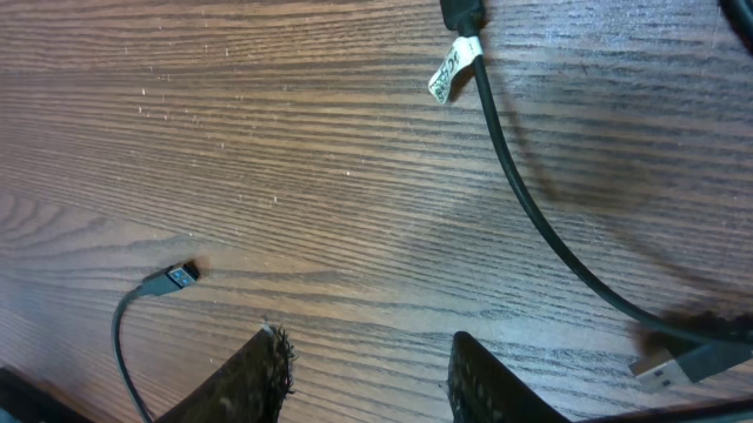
What is the fingertip distance to the white tag? Use centimeters. Leave out the unit. 9.2
